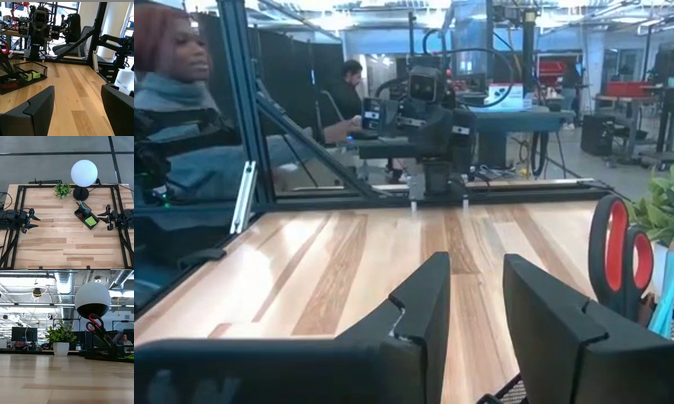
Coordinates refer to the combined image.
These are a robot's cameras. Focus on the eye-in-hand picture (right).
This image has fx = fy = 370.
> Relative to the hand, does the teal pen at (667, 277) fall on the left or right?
Right
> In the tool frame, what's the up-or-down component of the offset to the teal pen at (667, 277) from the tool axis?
Down 76 millimetres
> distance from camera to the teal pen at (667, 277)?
244 millimetres
